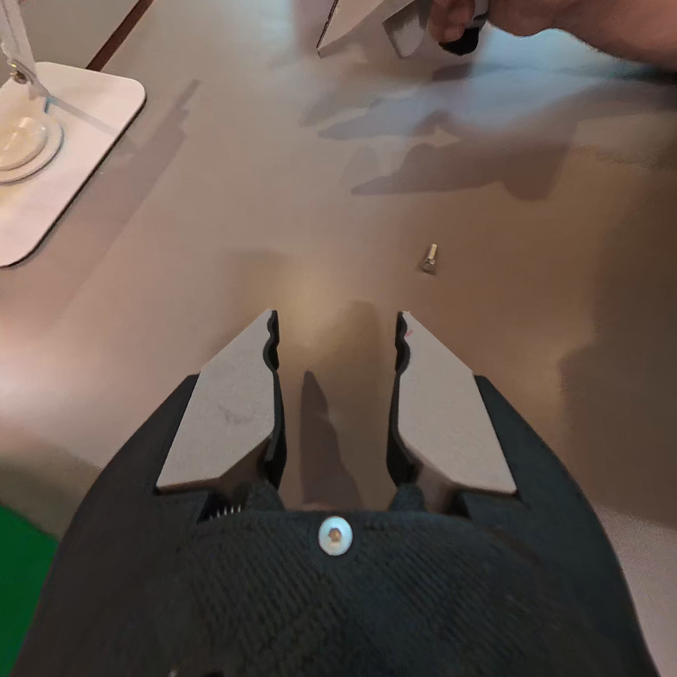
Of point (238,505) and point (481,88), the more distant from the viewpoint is point (481,88).
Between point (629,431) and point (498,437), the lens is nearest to point (498,437).
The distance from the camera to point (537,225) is 8.4 in.
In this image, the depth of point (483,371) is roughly 7.4 in.
